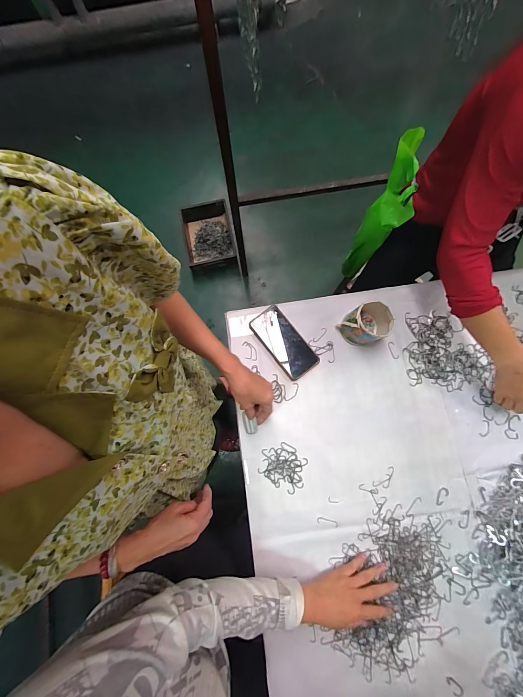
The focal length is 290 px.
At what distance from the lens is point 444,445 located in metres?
0.616

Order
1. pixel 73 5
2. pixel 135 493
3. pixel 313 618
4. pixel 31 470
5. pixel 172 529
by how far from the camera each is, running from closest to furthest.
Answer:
pixel 31 470
pixel 135 493
pixel 172 529
pixel 313 618
pixel 73 5

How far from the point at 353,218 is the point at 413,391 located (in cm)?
109.6

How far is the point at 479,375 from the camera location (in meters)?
0.645

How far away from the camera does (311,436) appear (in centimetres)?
62.6

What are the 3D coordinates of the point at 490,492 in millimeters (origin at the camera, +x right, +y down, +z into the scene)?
(466, 292, 590)

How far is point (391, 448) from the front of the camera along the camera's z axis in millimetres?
615

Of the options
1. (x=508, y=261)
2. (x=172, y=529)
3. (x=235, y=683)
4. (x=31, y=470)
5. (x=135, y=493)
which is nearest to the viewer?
(x=31, y=470)

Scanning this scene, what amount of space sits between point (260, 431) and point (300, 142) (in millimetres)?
1836

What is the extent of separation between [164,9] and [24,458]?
8.810ft

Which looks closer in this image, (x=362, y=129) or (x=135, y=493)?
(x=135, y=493)

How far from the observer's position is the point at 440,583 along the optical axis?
1.838 ft

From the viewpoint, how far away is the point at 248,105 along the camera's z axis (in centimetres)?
167.5

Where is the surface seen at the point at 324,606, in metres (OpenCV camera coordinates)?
(0.110, 0.446, 0.501)

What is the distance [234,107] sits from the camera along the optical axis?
166.1cm

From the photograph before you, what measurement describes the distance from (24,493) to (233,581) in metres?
0.405

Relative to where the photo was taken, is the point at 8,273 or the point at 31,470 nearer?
the point at 8,273

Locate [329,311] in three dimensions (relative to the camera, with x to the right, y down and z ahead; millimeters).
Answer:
(160, -86, 682)

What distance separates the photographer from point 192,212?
1.601 m

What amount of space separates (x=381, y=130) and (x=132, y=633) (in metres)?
2.325

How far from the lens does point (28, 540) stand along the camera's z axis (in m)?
0.212

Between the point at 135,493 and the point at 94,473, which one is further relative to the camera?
the point at 135,493

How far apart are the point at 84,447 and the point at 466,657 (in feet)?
2.516
